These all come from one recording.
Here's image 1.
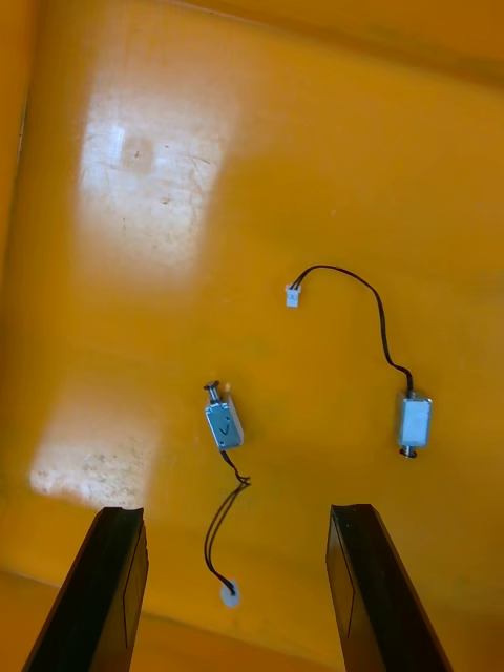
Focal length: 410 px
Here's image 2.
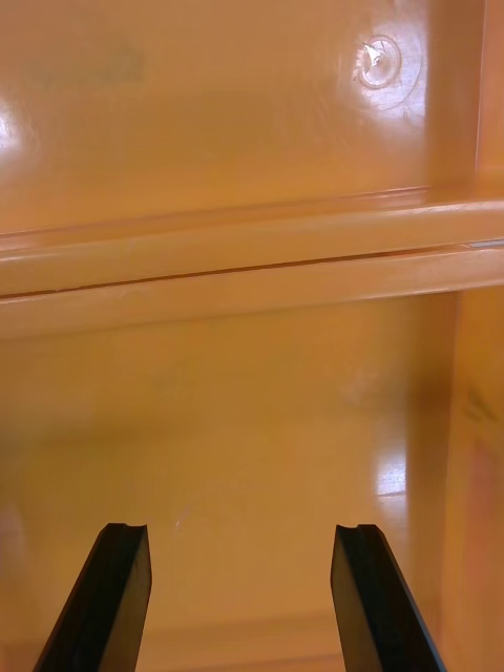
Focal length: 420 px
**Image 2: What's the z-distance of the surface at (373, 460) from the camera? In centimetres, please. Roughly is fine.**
24

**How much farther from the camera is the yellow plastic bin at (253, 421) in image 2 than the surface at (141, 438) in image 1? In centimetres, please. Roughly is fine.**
5

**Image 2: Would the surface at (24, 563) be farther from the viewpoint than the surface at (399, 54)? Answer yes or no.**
Yes

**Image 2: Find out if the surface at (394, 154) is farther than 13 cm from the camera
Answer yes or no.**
Yes

